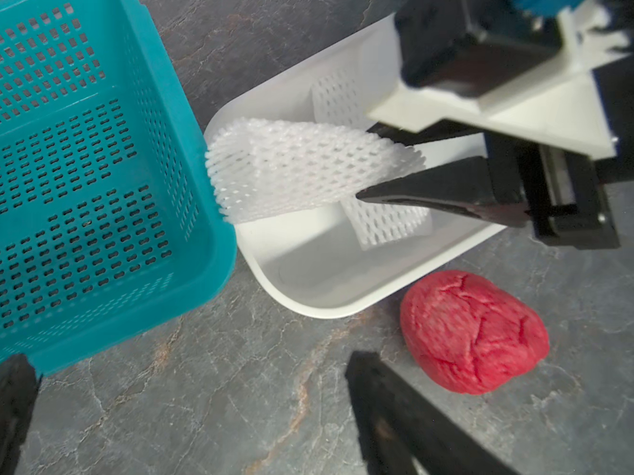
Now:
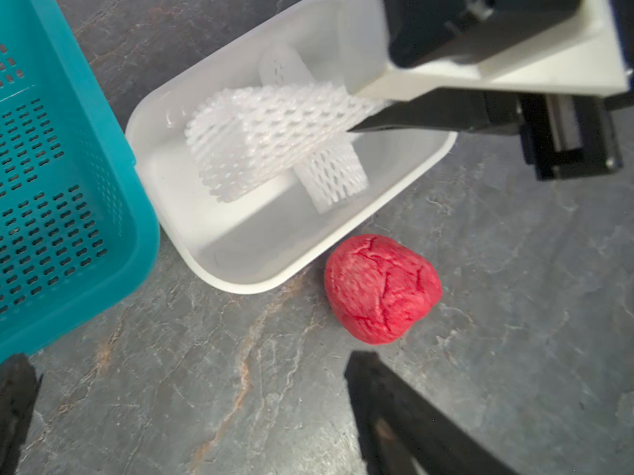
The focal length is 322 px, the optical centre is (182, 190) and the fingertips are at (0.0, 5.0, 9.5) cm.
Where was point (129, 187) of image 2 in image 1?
[205, 193]
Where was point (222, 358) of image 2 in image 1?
[280, 378]
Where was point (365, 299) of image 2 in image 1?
[453, 342]
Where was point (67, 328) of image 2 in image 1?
[144, 328]
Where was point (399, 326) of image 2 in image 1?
[493, 379]
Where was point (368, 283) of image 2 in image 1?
[458, 325]
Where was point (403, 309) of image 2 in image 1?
[500, 361]
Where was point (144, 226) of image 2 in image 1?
[221, 236]
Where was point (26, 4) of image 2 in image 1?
[117, 9]
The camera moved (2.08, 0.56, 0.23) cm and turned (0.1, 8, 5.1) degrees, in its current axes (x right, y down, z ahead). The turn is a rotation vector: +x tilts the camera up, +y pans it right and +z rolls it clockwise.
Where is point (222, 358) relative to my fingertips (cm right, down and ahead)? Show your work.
Match in image 1: (280, 378)
Lens distortion: small
Without the rotation = (280, 378) rotated by (-0.1, -8, -5.1) degrees = (248, 365)
Shift in x = 248 - 222 = 26 px
Pixels from centre = 248 - 182 = 66 px
Depth = (focal length * move right - pixels from centre * move ahead) / shift = (322 * 2.08 - 66 * 0.23) / 26 = (669.76 - 15.18) / 26 = 654.58 / 26 = 25.2 cm
Right of the camera ≈ 3.1 cm
Down from the camera ≈ 12.4 cm
From the fingertips = (right, down, depth) - fingertips = (3.1, 12.4, 25.2) - (0.0, 5.0, 9.5) = (3.1, 7.4, 15.7) cm
Between the fingers? no
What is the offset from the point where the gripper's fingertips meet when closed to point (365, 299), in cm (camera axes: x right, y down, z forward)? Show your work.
Match in image 1: (453, 342)
Lens distortion: small
Without the rotation = (453, 342) rotated by (-0.1, -8, -5.1) degrees = (395, 307)
Shift in x = 395 - 365 = 30 px
Pixels from centre = 395 - 182 = 213 px
Depth = (focal length * move right - pixels from centre * move ahead) / shift = (322 * 2.08 - 213 * 0.23) / 30 = (669.76 - 48.99) / 30 = 620.77 / 30 = 20.7 cm
Right of the camera ≈ 11.7 cm
Down from the camera ≈ 6.6 cm
From the fingertips = (right, down, depth) - fingertips = (11.7, 6.6, 20.7) - (0.0, 5.0, 9.5) = (11.7, 1.6, 11.2) cm
Between the fingers? no
